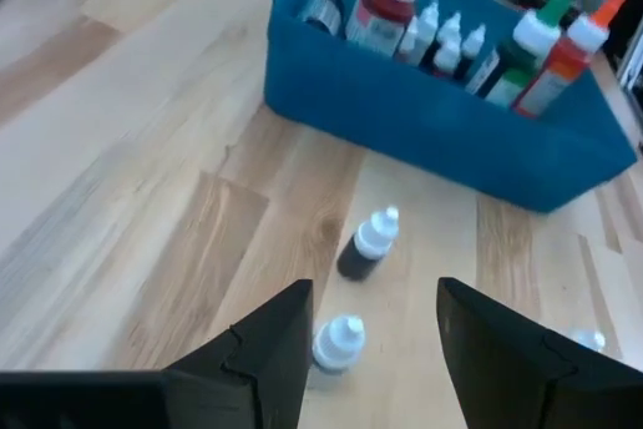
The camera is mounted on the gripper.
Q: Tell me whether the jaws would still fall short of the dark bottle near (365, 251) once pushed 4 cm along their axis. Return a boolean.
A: True
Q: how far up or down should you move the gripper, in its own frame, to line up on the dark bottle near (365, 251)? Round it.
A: Down: 2 cm.
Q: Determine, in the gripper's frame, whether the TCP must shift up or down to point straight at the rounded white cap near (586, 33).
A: Up.
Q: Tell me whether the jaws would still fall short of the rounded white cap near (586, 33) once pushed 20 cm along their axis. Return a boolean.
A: True
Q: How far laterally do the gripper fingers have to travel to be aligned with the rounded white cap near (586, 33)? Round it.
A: Right: 18 cm.
